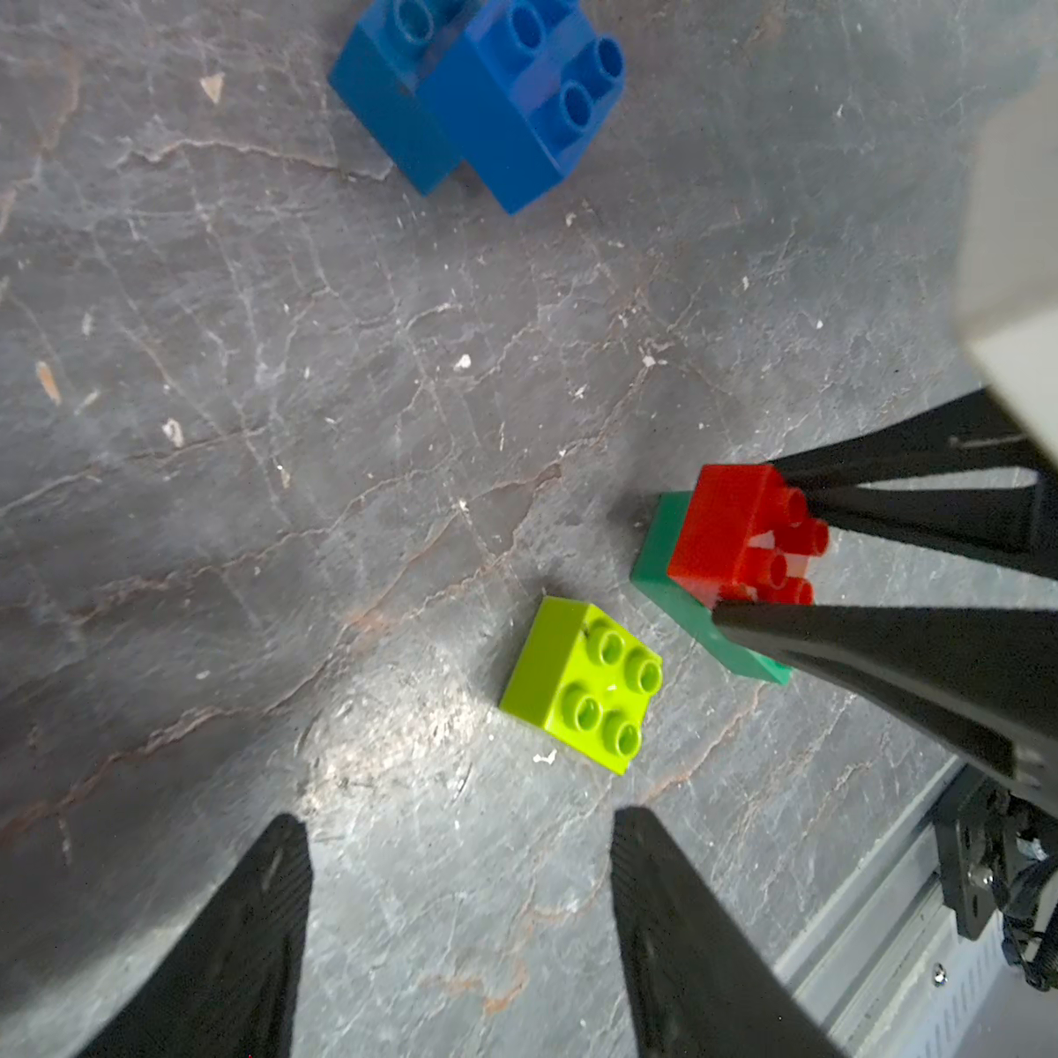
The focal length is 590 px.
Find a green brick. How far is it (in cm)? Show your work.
Location: (587, 677)
Opposite edges: (524, 645), (647, 712)
Span in the image = √((647 - 524)² + (712 - 645)²) = 140 px
Real span ≈ 3.6 cm
Depth = focal length · real span / span in the image = 590 · 3.6 / 140 = 15.2 cm
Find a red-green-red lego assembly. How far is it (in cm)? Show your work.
Location: (752, 538)
Opposite edges: (735, 600), (772, 466)
Span in the image = √((772 - 735)² + (600 - 466)²) = 139 px
Real span ≈ 3.4 cm
Depth = focal length · real span / span in the image = 590 · 3.4 / 139 = 14.4 cm
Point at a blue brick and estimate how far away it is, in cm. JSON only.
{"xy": [523, 85], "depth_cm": 11.7}
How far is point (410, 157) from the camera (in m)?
0.140
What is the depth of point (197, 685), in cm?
11.8
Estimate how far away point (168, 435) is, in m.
0.116
